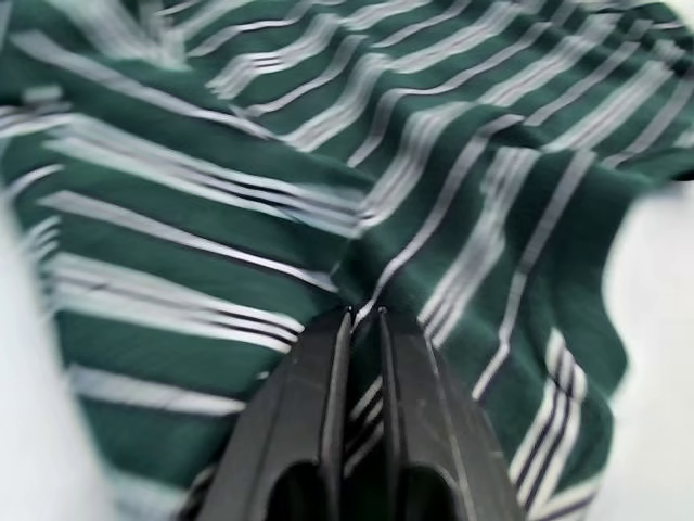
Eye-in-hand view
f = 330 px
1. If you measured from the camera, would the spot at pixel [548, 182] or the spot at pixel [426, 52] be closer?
spot at pixel [548, 182]
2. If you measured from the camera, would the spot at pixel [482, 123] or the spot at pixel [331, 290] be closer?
spot at pixel [331, 290]
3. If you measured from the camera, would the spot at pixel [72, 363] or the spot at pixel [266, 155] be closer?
spot at pixel [72, 363]
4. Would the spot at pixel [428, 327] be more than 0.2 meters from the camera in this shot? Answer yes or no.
no
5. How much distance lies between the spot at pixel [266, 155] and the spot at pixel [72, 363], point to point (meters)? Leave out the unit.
0.08
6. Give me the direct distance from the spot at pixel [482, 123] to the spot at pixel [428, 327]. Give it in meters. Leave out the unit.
0.08
